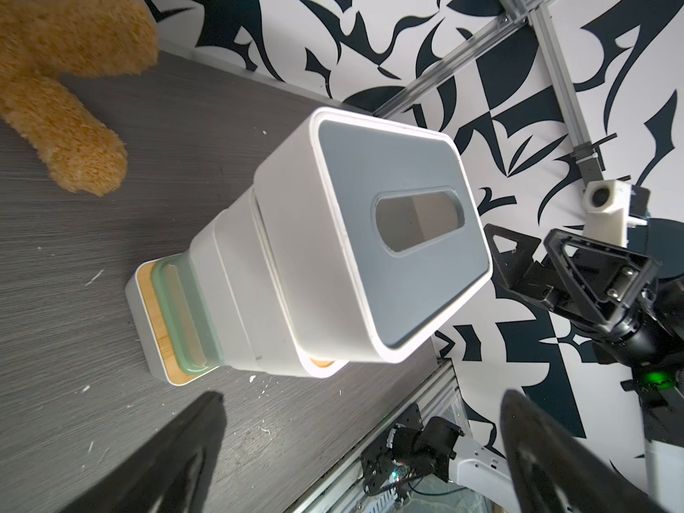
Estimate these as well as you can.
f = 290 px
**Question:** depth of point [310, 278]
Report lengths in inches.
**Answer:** Its depth is about 5.9 in.

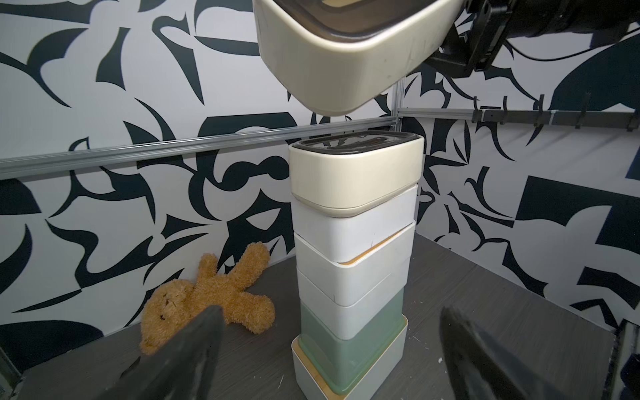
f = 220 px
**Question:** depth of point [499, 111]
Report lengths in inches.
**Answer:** Its depth is about 26.0 in.

